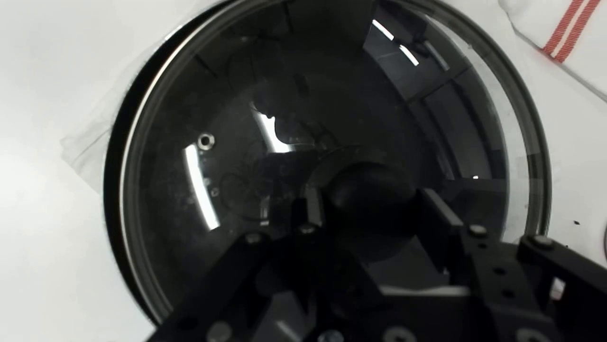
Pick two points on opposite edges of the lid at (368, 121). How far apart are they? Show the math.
Actual span: about 25.0 cm
Edge pixels: (105, 180), (524, 87)
Apparent span = sqrt((524 - 105)^2 + (180 - 87)^2) = 429 px
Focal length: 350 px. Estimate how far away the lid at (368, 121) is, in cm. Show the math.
Distance = focal length * actual span / apparent span = 350 * 25.0 / 429 = 20.4 cm
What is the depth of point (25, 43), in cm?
29.5
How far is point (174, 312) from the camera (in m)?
0.09
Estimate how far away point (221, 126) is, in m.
0.20
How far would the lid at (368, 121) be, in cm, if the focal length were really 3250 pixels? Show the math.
Distance = focal length * actual span / apparent span = 3250 * 25.0 / 429 = 189.4 cm
